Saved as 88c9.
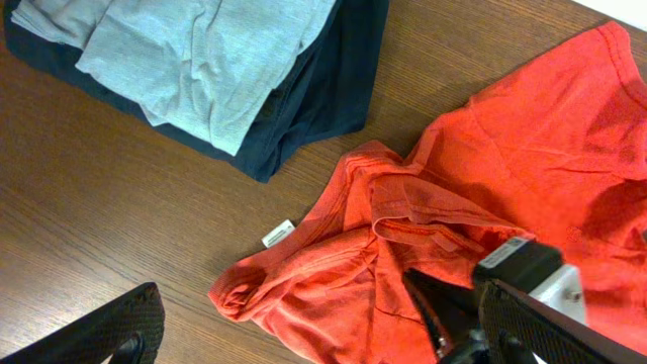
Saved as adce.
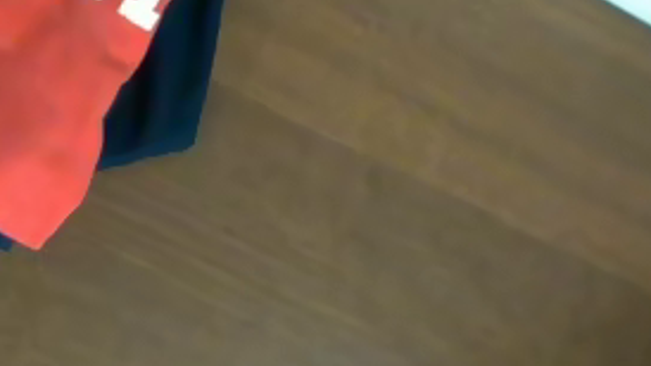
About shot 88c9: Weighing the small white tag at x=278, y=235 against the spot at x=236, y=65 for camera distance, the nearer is the spot at x=236, y=65.
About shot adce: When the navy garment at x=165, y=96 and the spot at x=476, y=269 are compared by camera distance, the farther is the spot at x=476, y=269.
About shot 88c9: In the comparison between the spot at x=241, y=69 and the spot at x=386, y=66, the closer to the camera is the spot at x=241, y=69.
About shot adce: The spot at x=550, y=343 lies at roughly 18.1 in from the camera.
